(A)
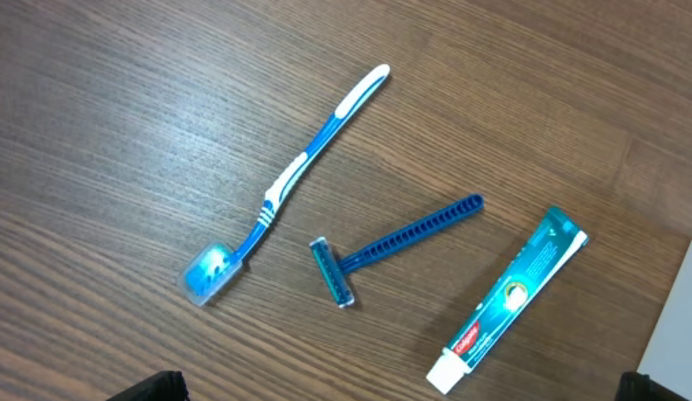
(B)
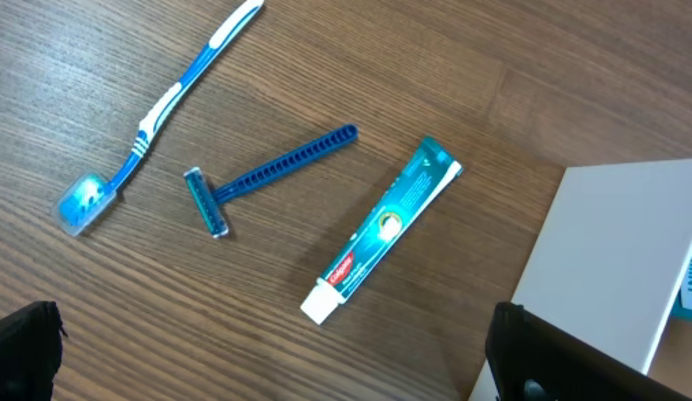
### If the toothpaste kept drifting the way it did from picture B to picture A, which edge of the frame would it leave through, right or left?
right

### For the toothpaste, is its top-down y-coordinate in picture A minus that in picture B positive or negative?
positive

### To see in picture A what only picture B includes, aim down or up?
down

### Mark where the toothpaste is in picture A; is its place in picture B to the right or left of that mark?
left

